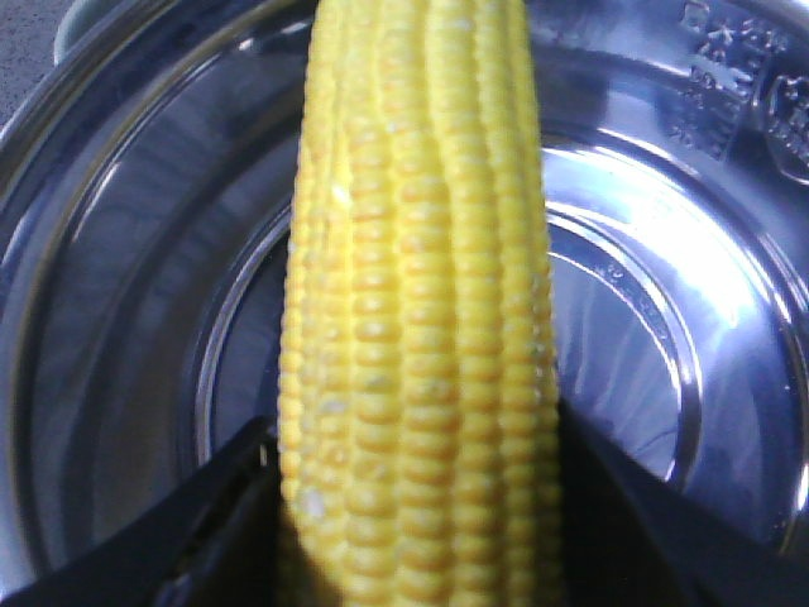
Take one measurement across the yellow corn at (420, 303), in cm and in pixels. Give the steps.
Actual size ~ 4.2 cm
Edges: (286, 303), (550, 303)
Size in pixels = 550 - 286 = 264 px
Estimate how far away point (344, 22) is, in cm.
10.5
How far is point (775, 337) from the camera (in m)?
0.18
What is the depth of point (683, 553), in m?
0.07
